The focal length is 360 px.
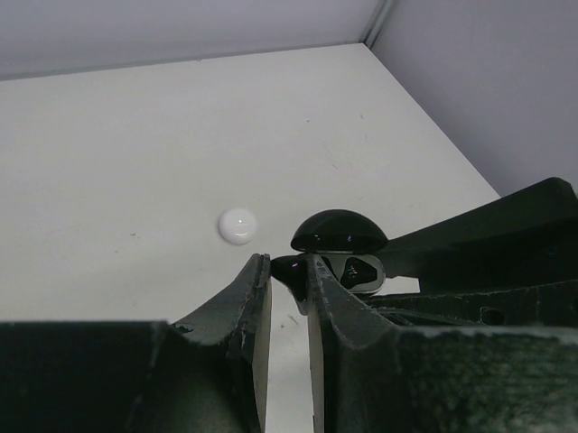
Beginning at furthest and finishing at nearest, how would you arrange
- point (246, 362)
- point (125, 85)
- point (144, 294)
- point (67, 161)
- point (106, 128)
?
point (125, 85), point (106, 128), point (67, 161), point (144, 294), point (246, 362)

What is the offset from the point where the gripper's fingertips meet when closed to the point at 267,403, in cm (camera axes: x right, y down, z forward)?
(-2.3, 17.5, 22.1)

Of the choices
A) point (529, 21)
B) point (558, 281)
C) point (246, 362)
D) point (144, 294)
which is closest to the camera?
point (246, 362)

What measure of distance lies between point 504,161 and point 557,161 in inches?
3.48

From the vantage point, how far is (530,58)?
1.951 feet

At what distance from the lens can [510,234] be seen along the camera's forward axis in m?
0.166

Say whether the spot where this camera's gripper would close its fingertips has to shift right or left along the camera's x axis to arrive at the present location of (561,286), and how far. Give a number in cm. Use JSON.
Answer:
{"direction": "right", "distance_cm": 11.3}

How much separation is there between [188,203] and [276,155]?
0.164m

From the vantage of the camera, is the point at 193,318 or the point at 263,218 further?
the point at 263,218

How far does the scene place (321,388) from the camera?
83mm

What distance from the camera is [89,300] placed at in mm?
371

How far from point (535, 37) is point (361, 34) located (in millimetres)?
367

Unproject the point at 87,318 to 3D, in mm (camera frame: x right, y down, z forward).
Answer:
(-209, 102, 362)

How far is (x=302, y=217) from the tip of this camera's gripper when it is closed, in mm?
359

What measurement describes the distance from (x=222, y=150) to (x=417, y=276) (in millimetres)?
389

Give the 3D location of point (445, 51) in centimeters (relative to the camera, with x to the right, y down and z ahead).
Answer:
(31.6, -34.0, 70.9)

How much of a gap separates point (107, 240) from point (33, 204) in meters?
0.095

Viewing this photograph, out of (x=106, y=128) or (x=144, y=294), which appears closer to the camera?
(x=144, y=294)

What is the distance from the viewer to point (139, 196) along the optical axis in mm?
451

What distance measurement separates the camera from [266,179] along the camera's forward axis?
20.68 inches

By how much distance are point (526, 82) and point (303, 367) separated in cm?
60.6

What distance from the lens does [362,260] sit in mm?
177

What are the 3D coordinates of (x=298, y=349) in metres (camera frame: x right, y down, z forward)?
(0.011, 0.150, 0.408)

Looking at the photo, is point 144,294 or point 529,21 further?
point 529,21

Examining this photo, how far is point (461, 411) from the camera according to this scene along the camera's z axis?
2.9 cm

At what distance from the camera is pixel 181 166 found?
494 millimetres

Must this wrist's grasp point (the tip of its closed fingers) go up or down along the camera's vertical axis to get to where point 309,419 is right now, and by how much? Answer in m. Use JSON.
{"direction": "down", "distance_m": 0.194}
